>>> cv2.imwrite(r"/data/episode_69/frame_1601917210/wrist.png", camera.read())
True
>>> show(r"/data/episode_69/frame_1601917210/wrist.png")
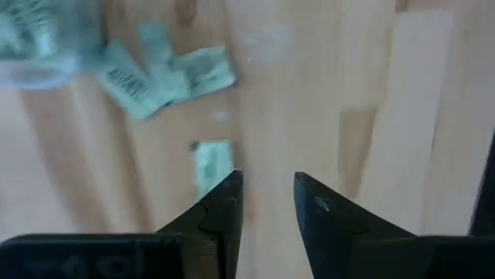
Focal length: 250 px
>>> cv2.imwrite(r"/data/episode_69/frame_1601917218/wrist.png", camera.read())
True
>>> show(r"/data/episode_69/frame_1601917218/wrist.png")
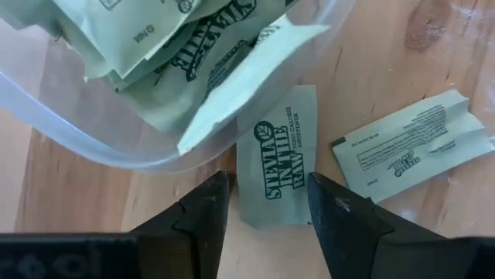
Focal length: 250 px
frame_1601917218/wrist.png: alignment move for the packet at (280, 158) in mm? Right 3 mm / up 12 mm.
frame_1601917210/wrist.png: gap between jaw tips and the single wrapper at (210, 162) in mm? About 122 mm.
